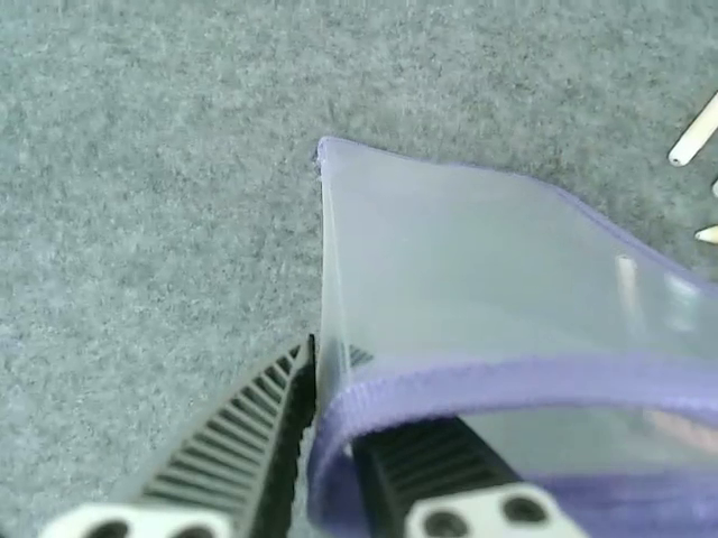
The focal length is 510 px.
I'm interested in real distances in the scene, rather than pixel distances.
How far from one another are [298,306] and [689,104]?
0.259 m

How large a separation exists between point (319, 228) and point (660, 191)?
0.197 m

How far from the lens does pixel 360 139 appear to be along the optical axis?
29.0 centimetres

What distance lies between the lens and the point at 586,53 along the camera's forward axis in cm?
30.4

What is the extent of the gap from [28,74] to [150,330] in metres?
0.164

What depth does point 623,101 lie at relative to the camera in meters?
0.300

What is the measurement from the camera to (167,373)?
0.875ft

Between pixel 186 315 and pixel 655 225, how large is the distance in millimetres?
266

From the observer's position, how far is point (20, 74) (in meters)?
0.288

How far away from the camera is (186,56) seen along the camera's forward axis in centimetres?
29.3

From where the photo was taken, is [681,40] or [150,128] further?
[681,40]

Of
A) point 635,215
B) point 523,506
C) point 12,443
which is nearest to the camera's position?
point 523,506

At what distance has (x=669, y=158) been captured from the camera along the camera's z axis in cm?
29.4

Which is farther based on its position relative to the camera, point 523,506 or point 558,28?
point 558,28

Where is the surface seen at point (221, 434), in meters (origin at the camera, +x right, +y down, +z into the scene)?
(-0.025, 0.030, 0.093)

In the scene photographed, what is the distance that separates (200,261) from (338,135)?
105mm

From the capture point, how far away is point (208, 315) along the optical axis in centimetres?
27.2

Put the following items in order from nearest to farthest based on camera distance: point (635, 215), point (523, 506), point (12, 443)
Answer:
point (523, 506) → point (12, 443) → point (635, 215)

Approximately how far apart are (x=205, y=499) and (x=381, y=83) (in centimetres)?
26.3

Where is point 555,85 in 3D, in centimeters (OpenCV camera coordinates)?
(11.7, -10.8, 30.0)

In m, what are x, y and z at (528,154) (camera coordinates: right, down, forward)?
(0.099, -0.067, 0.293)

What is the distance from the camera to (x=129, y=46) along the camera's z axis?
293 millimetres

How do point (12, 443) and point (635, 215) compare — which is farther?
point (635, 215)
